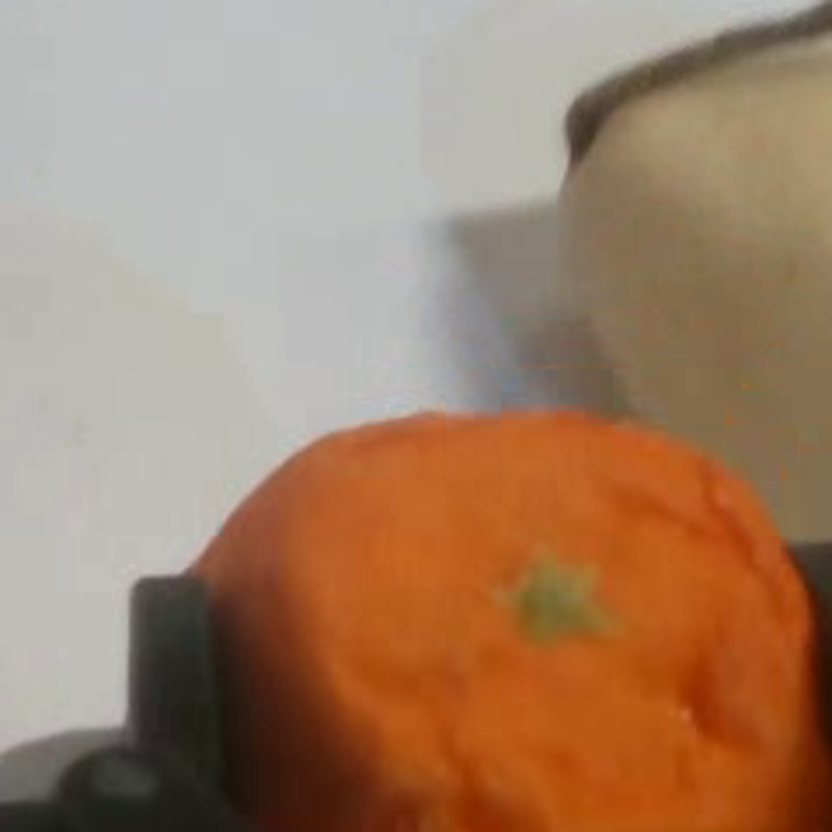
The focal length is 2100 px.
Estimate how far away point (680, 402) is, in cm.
27.8
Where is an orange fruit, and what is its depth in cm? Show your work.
Position in the image: (530, 680)
Endpoints: (182, 708), (819, 708)
Apparent size = 819 - 182 = 637 px
Real size ~ 4.9 cm
Depth = focal length * real size / apparent size = 2100 * 4.9 / 637 = 16.2 cm
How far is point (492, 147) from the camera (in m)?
0.323
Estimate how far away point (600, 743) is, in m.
0.155
